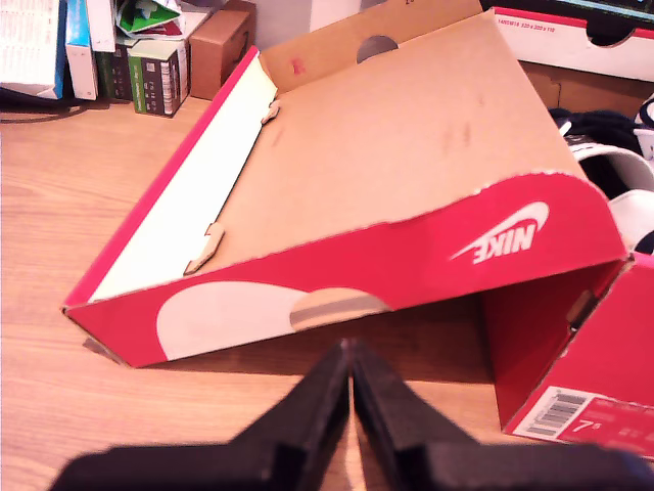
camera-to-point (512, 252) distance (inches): 5.6
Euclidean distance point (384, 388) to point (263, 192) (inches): 8.3
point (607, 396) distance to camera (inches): 7.5
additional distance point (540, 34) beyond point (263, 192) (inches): 4.6
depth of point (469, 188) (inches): 7.7
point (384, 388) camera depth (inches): 3.9
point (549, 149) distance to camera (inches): 7.6
